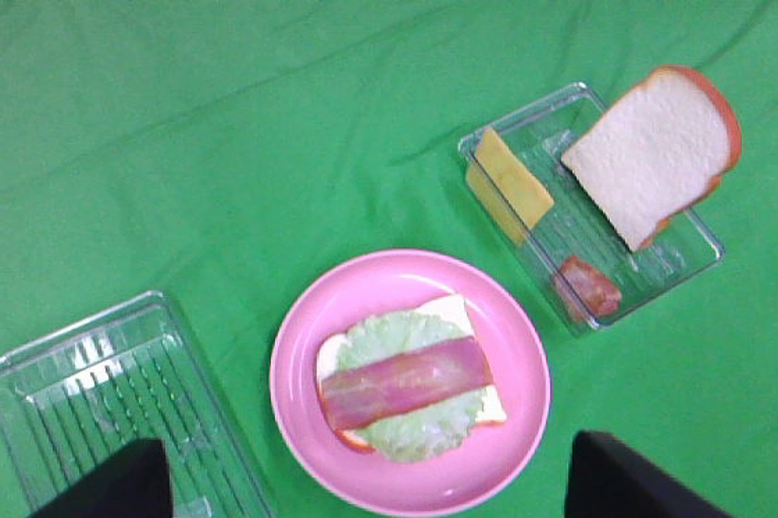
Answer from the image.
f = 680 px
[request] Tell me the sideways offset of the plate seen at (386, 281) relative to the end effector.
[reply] Right 2.2 cm.
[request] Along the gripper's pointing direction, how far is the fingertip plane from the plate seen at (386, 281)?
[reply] 42.1 cm.
